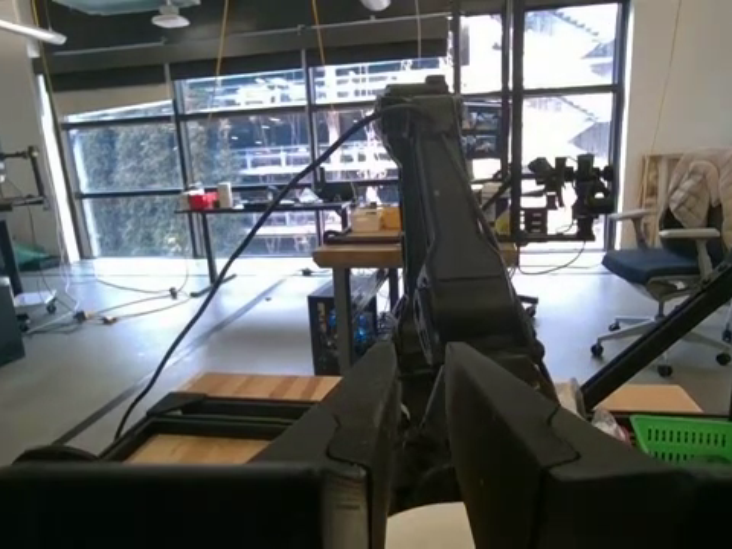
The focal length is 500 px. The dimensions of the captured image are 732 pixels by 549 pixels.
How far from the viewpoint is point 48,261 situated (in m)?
4.904

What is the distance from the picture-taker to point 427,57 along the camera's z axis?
13.275 ft

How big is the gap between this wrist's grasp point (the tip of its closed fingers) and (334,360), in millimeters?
2485

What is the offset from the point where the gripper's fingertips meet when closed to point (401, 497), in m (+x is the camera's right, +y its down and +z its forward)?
(0.010, 0.127, 0.214)

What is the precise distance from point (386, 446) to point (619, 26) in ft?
14.607

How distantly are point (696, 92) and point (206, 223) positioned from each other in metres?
4.140

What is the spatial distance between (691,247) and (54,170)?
553.9 centimetres

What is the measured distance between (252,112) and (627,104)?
123.78 inches

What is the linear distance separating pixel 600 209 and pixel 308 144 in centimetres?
325.0

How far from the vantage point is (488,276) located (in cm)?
36.6

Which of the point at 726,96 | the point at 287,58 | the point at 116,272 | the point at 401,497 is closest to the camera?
the point at 401,497

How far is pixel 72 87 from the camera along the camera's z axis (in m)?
4.946

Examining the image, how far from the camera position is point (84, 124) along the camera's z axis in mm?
4999

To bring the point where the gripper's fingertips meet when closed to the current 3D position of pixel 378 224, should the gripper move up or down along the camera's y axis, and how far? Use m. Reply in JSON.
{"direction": "up", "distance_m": 0.236}

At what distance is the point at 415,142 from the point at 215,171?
470.9 centimetres

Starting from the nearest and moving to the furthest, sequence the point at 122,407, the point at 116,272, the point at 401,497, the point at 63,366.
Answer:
the point at 401,497, the point at 122,407, the point at 63,366, the point at 116,272

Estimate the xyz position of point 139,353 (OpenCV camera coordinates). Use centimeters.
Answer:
(-148.6, 51.7, 328.2)

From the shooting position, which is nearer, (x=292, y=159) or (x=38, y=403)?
(x=38, y=403)

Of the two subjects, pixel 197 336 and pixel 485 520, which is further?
pixel 197 336

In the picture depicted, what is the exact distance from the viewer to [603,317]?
10.399 feet

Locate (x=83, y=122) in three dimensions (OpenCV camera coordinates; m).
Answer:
(-2.818, -1.515, 4.998)

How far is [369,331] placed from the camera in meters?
2.678

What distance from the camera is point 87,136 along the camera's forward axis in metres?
5.023

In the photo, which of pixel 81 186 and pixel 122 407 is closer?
pixel 122 407

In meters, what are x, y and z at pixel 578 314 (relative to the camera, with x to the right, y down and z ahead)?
(1.419, 0.269, 3.238)

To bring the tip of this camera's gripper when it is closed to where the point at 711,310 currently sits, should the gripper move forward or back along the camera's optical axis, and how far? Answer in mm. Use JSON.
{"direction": "forward", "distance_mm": 382}

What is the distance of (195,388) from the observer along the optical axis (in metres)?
0.792
